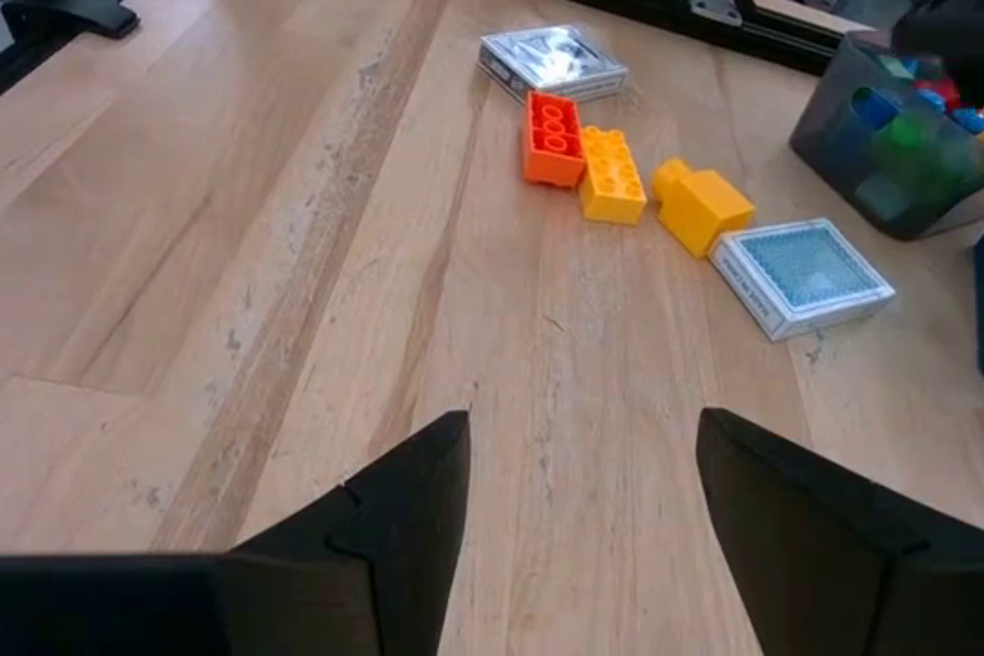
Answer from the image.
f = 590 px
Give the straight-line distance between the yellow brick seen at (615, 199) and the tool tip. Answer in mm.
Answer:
244 mm
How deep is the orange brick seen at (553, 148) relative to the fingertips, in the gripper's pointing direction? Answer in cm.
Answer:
25.9 cm
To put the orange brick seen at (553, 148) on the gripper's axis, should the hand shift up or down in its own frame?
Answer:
up
